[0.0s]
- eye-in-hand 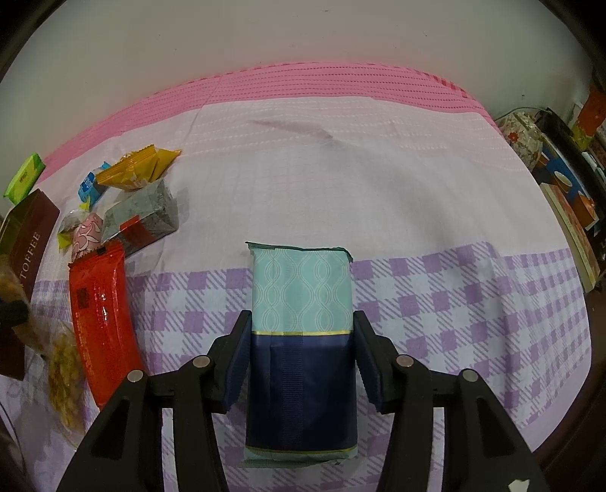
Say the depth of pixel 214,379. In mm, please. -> 69 mm
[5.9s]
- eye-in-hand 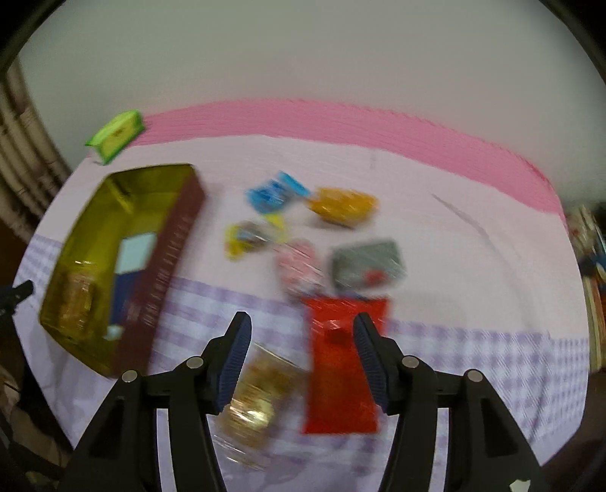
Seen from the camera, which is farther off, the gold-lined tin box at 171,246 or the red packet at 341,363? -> the gold-lined tin box
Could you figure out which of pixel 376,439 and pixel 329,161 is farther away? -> pixel 329,161
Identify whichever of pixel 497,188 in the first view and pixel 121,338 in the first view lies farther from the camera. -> pixel 497,188 in the first view
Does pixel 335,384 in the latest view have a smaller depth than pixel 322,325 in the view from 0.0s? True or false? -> false
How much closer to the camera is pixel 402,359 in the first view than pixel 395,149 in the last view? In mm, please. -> 229 mm
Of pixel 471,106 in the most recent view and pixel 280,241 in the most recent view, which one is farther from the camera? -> pixel 471,106 in the most recent view
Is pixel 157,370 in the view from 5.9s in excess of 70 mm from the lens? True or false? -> true
